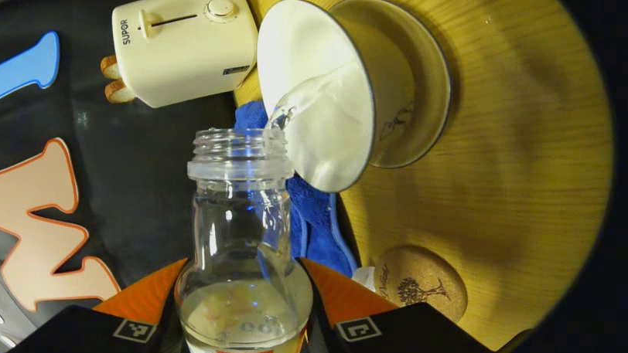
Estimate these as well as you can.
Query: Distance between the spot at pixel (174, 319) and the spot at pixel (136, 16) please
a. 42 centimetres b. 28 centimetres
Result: b
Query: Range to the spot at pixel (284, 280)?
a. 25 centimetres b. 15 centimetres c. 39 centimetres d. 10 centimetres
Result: d
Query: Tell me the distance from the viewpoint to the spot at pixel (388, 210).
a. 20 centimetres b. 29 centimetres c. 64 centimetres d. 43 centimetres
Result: a
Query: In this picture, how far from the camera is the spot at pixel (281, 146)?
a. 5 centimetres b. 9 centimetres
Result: b
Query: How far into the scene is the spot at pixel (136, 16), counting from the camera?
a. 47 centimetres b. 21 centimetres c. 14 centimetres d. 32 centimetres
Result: c
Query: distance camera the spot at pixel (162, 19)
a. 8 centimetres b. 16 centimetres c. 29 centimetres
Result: b
